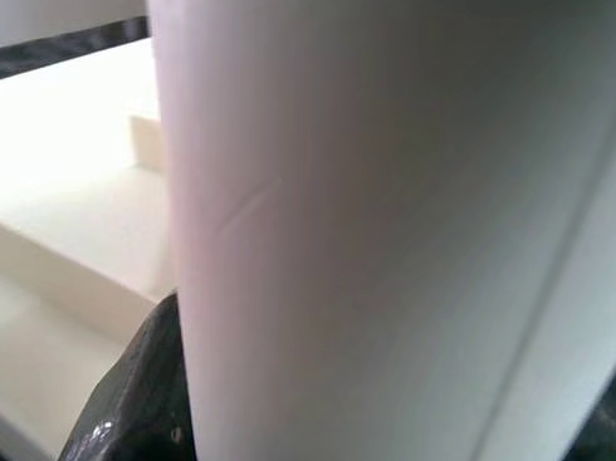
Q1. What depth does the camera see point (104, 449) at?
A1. Close to 5.4 cm.

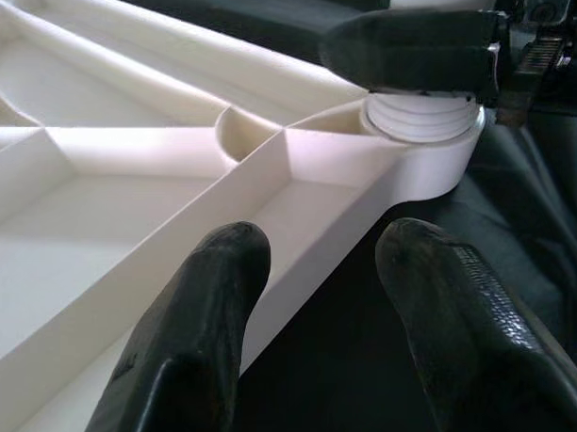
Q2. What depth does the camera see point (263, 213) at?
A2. Close to 16.3 cm.

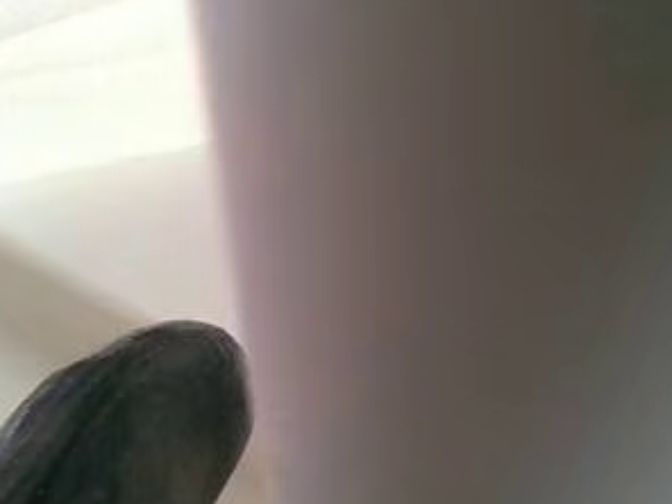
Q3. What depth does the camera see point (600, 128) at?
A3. Close to 4.4 cm.

